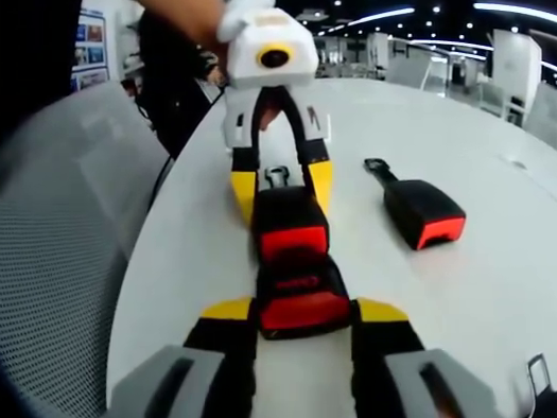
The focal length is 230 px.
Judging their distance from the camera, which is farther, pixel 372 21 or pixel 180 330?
pixel 372 21

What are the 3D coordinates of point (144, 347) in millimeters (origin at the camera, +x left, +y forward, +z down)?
(92, 109, 93)

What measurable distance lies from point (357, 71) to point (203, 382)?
6.00m

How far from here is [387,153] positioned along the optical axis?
29.3cm

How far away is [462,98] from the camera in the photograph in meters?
3.41

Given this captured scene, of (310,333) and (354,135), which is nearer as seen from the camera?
(310,333)

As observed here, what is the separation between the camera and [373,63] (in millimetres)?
4731

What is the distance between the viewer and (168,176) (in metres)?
0.31

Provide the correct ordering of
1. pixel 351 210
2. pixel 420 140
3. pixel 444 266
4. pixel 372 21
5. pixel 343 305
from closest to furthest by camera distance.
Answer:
pixel 343 305, pixel 444 266, pixel 351 210, pixel 420 140, pixel 372 21

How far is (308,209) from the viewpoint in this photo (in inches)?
6.32

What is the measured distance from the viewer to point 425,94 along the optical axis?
832 millimetres

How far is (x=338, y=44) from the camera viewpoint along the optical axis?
4830mm

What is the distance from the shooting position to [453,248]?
0.14 meters

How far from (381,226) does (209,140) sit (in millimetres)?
371

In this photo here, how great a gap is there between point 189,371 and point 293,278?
7.5cm

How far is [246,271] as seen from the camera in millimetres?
159

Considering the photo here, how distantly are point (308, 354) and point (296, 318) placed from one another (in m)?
0.03

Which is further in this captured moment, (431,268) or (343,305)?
(431,268)

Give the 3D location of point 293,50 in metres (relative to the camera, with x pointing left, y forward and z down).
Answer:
(-0.008, 0.136, -0.118)

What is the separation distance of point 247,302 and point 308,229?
0.06 meters

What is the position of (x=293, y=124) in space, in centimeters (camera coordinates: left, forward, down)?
(-1.3, 20.1, -7.9)

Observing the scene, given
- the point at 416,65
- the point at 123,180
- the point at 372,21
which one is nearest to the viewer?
the point at 123,180

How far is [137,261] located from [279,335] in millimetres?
150
